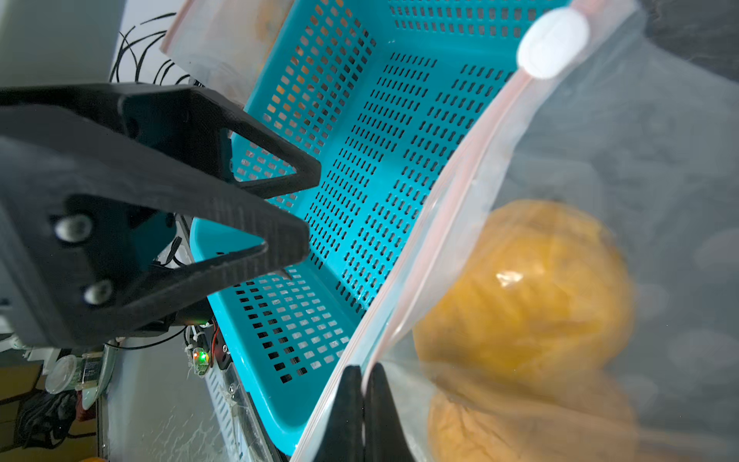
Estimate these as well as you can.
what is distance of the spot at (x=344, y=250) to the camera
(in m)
Around 0.291 m.
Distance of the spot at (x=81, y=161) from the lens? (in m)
Roughly 0.062 m from the viewpoint.
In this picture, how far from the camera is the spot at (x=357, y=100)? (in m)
0.324 m, roughly.
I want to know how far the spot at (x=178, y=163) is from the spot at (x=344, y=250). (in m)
It comes to 0.222 m.
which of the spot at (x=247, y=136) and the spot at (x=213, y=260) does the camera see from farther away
The spot at (x=247, y=136) is more distant.
